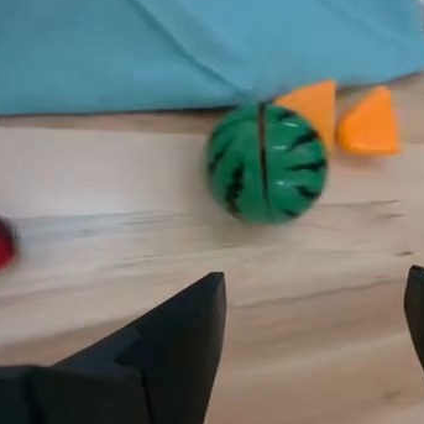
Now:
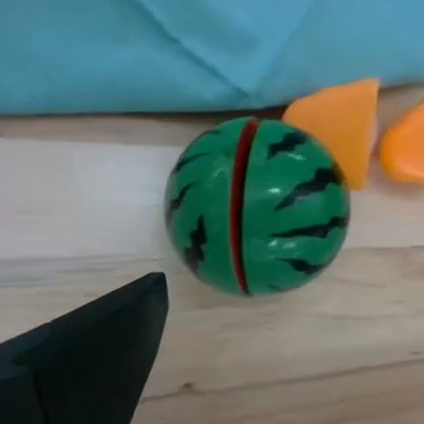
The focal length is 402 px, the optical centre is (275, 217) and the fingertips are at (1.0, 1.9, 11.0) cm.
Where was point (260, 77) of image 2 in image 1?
[252, 81]
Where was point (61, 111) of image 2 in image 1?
[115, 109]
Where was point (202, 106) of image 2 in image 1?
[213, 103]
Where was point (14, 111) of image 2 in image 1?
[84, 109]
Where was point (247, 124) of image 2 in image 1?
[259, 105]
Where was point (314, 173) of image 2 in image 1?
[304, 134]
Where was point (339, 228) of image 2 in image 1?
[324, 168]
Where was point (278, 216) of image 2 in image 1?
[288, 157]
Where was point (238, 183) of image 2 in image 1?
[259, 140]
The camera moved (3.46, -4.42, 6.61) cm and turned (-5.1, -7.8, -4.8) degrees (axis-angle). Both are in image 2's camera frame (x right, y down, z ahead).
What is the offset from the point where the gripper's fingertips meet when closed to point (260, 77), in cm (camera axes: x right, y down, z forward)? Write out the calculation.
Match in image 1: (252, 81)
Lens distortion: small
With the camera's turn undone = (252, 81) rotated by (5.1, 7.8, 4.8) degrees = (320, 40)
Shift in x = 320 - 260 = 60 px
Pixels from centre = 320 - 275 = 45 px
Depth = (focal length × move right - pixels from centre × move ahead) / shift = (402 × 3.46 - 45 × 6.61) / 60 = (1390.92 - 297.45) / 60 = 1093.47 / 60 = 18.2 cm
Right of the camera = (x - centre x) × depth / focal length = (260 - 275) × 18.2 / 402 = -0.7 cm
Down from the camera = (y - centre y) × depth / focal length = (77 - 217) × 18.2 / 402 = -6.3 cm
From the fingertips = (right, down, depth) - fingertips = (-0.7, -6.3, 18.2) - (1.0, 1.9, 11.0) = (-1.7, -8.2, 7.2) cm
Is that point where the fingertips would close? no
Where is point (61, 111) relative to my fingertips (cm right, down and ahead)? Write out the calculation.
Match in image 1: (115, 109)
Lens distortion: small
With the camera's turn undone = (115, 109) rotated by (5.1, 7.8, 4.8) degrees = (183, 64)
Shift in x = 183 - 61 = 122 px
Pixels from centre = 183 - 275 = -92 px
Depth = (focal length × move right - pixels from centre × move ahead) / shift = (402 × 3.46 - (-92) × 6.61) / 122 = (1390.92 - (-608.12)) / 122 = 1999.04 / 122 = 16.4 cm
Right of the camera ≈ -8.9 cm
Down from the camera ≈ -4.4 cm
From the fingertips = (right, down, depth) - fingertips = (-8.9, -4.4, 16.4) - (1.0, 1.9, 11.0) = (-9.9, -6.3, 5.4) cm
Is that point where the fingertips would close? no
